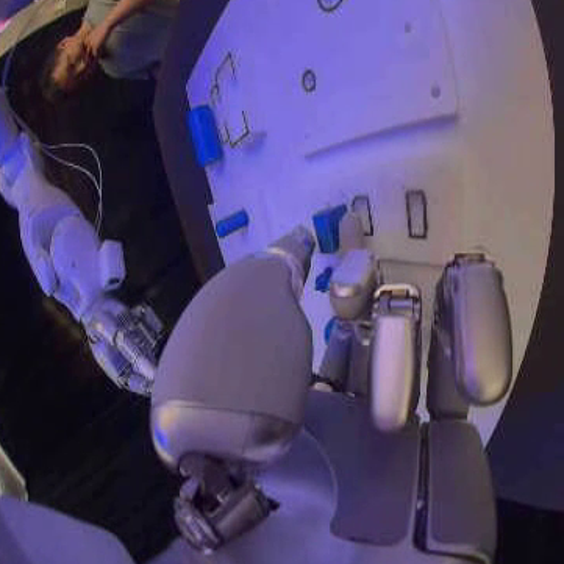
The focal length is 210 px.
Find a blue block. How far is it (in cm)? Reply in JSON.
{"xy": [202, 122], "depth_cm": 20.0}
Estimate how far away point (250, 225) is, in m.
0.232
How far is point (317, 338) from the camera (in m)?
0.235
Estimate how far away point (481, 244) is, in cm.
9.5
